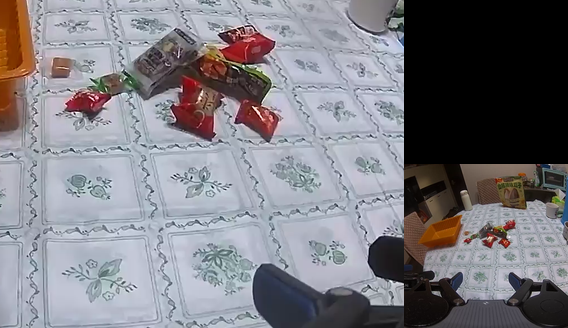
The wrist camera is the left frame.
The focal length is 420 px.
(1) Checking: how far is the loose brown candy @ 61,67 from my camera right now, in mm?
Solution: around 434 mm
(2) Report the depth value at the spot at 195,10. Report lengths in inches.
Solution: around 23.4 in
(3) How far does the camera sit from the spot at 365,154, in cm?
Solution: around 45.9 cm
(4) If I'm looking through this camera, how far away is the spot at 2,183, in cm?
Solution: around 33.5 cm
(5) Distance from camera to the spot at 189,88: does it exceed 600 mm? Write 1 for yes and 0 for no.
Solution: 0
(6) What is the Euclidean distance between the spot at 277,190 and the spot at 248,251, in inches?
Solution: around 3.0 in
